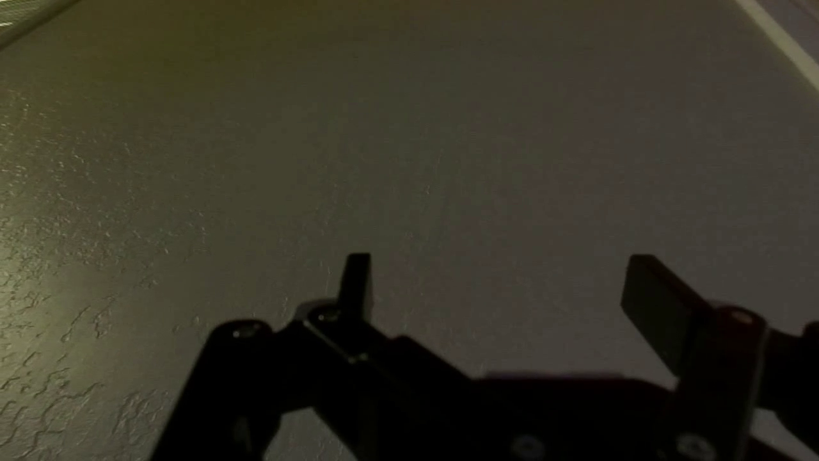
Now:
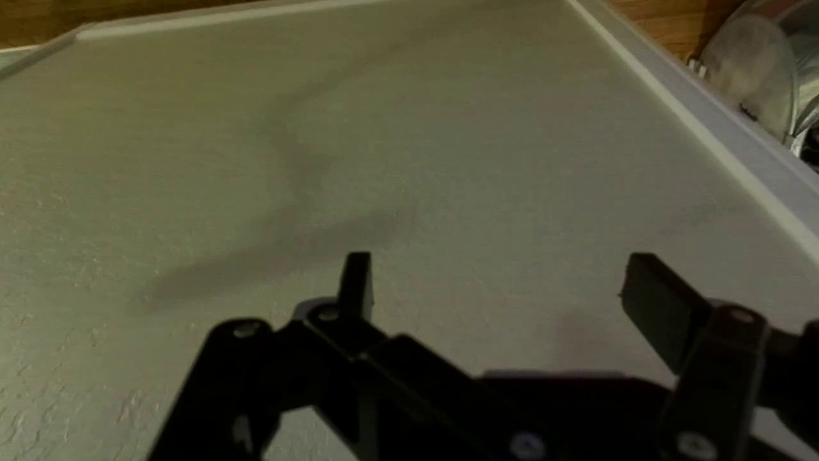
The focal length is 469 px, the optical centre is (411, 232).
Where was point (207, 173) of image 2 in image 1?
[226, 133]
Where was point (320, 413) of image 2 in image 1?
on the gripper
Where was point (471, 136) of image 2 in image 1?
[522, 89]
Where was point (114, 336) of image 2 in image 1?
[119, 326]
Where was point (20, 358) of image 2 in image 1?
[28, 345]
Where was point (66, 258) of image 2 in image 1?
[80, 231]
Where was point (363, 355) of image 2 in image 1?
on the gripper
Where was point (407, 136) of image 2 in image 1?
[447, 89]
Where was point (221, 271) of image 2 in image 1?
[232, 254]
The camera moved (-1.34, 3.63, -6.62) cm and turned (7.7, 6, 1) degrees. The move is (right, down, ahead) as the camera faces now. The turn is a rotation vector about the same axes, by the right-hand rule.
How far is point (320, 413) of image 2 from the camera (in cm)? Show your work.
In image 1: it moves with the camera, so can't triangulate
Depth by eye ≈ 11.4 cm
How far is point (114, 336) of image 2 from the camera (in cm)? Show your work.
In image 1: (119, 326)
Lens distortion: small
With the camera's turn undone = (119, 326) rotated by (-7.7, -6, -1) degrees = (34, 410)
Disparity in x = 34 - 114 = -80 px
Pixels from centre = 34 - 411 = -377 px
Depth = (focal length * move right - pixels from centre * move ahead) / disparity = (469 * (-1.34) - (-377) * (-6.62)) / (-80) = (-628.46 - 2495.74) / (-80) = -3124.2 / (-80) = 39.1 cm
